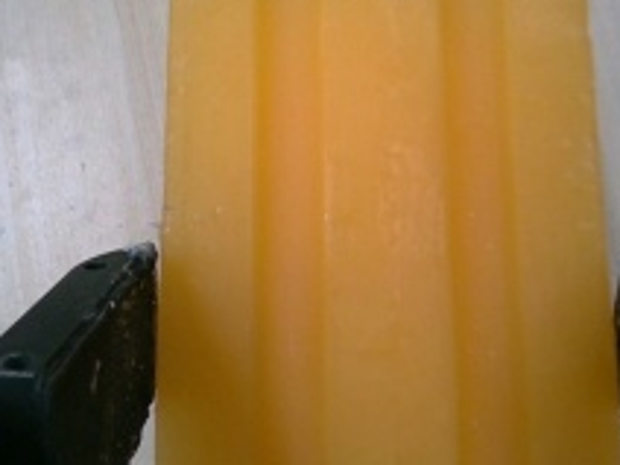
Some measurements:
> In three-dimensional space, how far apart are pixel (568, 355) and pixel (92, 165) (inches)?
About 5.9 inches.
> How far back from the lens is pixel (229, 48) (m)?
About 0.112 metres.
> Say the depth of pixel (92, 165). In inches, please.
About 7.5 inches.
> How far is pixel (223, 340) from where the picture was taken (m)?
About 0.087 metres.
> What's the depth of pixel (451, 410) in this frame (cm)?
About 9.9 centimetres.
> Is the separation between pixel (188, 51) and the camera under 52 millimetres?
No.
